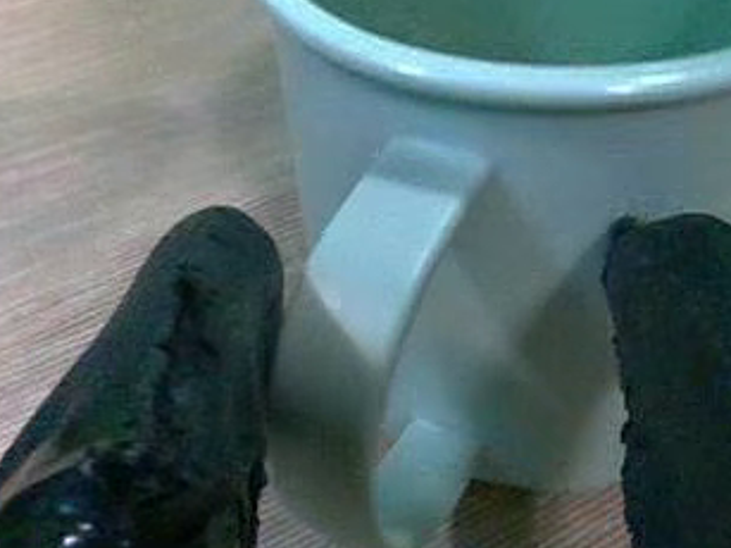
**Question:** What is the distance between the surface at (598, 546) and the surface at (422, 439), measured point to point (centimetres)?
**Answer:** 2.9 cm

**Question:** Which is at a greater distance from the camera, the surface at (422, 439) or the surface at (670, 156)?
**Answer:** The surface at (422, 439)

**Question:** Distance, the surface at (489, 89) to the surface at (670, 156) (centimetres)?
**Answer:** 2.2 cm

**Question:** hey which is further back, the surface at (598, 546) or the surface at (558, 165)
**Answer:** The surface at (598, 546)

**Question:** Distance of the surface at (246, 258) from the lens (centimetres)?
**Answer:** 8.9 cm

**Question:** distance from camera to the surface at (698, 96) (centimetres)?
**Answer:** 9.4 cm

